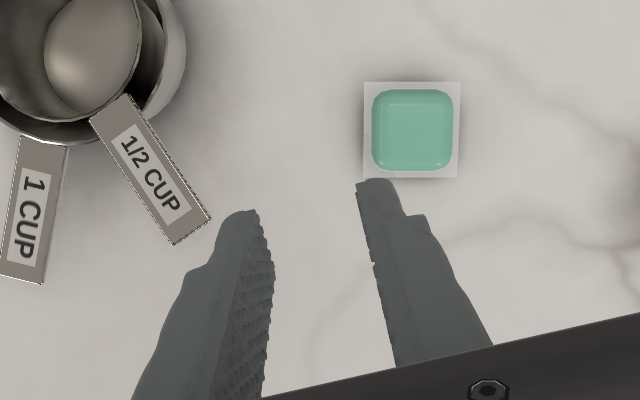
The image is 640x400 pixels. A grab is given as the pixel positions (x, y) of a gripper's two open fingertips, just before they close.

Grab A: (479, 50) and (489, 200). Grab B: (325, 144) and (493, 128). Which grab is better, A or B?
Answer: B

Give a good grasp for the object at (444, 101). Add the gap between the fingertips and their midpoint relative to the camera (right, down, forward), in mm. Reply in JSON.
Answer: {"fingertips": [[339, 130], [480, 129]], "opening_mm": 67, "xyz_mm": [42, -33, 272]}

